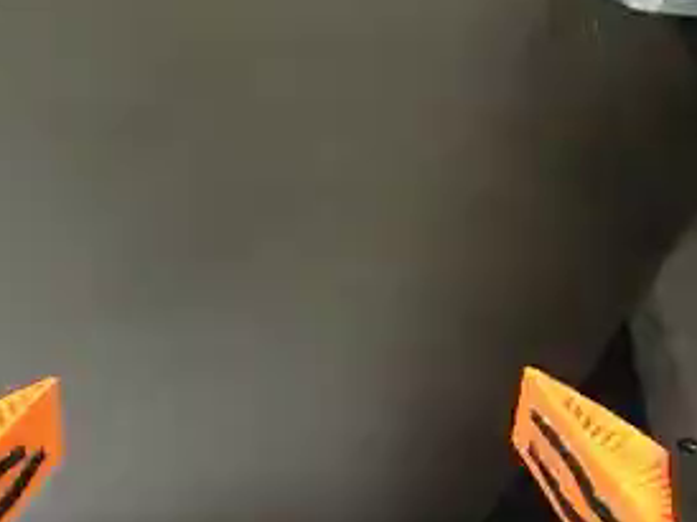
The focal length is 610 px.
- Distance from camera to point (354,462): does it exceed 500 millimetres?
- yes
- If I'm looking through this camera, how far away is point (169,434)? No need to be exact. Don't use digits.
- six hundred sixty-three millimetres
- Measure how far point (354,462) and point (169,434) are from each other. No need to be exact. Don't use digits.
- two hundred twenty-five millimetres
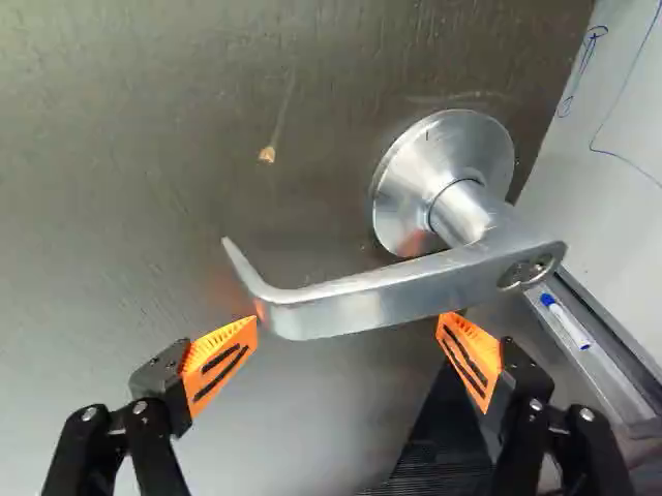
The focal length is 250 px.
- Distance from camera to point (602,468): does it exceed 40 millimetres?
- yes
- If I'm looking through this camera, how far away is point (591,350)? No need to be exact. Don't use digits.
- three hundred ninety-nine millimetres
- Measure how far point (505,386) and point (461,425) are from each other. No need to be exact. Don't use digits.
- one thousand twenty-two millimetres
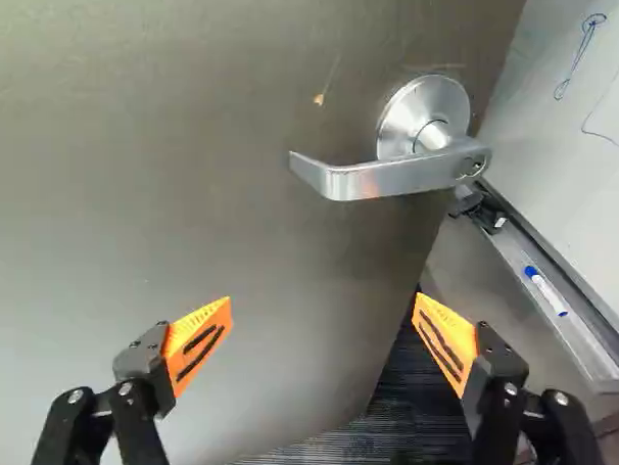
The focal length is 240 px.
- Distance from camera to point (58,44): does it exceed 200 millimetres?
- no
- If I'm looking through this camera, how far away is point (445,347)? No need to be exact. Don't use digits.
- one hundred twenty-nine millimetres
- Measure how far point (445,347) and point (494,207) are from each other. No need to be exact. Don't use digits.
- six hundred fifty-five millimetres
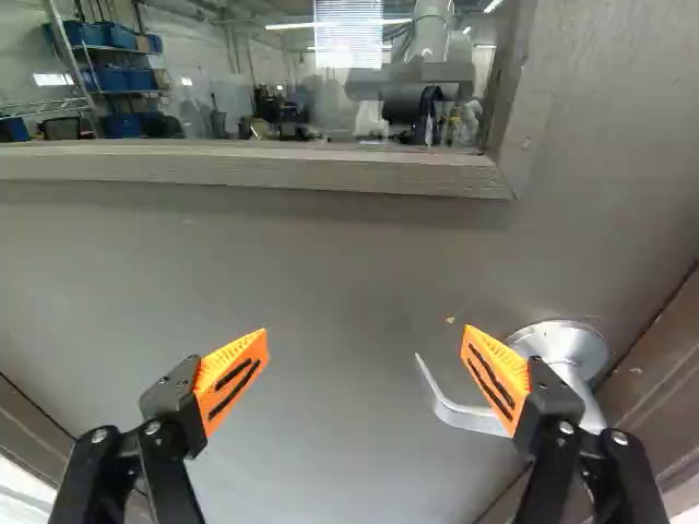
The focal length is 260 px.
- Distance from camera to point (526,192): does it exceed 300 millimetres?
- no
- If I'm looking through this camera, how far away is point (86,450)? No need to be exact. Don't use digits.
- ninety-three millimetres
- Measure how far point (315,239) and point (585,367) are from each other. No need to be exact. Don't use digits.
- two hundred fifty-two millimetres
